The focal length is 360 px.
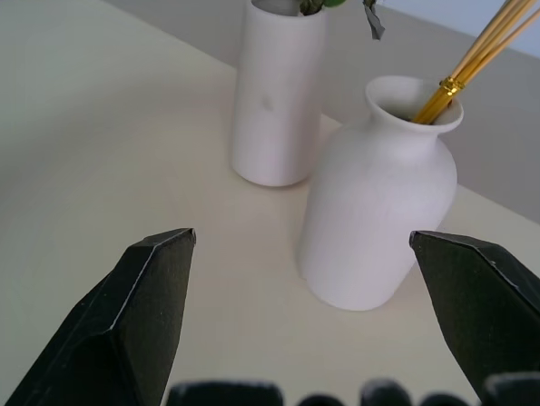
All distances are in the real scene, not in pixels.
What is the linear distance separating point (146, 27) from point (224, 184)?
0.36 metres

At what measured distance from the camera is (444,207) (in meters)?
0.19

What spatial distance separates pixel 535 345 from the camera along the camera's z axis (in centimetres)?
6.0

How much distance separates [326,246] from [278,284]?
0.06m

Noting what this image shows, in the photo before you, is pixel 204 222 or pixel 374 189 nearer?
pixel 374 189

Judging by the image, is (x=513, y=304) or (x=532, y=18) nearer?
(x=513, y=304)

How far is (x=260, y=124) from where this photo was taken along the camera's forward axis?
10.87 inches

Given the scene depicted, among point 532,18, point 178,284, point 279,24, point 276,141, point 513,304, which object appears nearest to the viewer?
point 513,304

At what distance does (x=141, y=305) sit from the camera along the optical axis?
66mm

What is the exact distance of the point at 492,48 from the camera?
156 mm

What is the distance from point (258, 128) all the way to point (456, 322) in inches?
8.70

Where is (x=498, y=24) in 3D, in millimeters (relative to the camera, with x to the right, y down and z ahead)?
(97, -75, 149)

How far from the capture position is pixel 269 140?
284mm

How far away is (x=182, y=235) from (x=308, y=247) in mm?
148

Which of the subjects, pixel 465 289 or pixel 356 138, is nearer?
pixel 465 289

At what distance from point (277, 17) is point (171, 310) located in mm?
205

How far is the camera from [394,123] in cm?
16.4

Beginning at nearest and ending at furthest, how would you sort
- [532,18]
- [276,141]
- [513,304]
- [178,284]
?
[513,304] < [178,284] < [532,18] < [276,141]

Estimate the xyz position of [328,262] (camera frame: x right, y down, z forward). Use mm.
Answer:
(36, 37, 224)

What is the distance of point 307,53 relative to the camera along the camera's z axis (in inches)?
9.78

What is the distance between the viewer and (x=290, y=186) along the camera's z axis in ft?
1.06

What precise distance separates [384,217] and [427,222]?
2.6 cm

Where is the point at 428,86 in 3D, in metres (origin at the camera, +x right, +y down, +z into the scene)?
(0.084, -0.061, 0.187)
